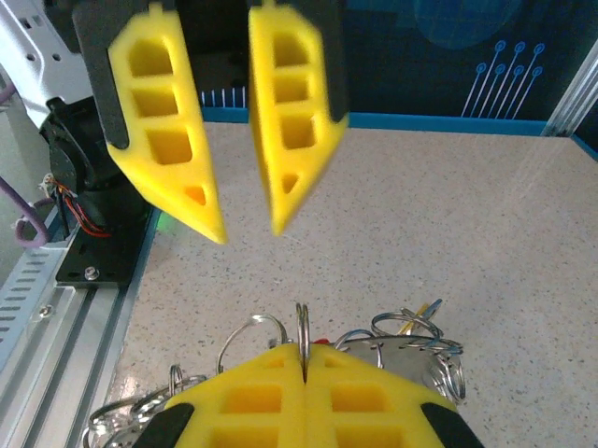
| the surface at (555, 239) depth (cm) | 47.6 |
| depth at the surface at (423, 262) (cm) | 42.7 |
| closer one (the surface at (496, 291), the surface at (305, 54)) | surface at (305, 54) |
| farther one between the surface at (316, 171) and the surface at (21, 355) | surface at (21, 355) |
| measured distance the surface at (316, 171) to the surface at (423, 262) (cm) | 35.3 |
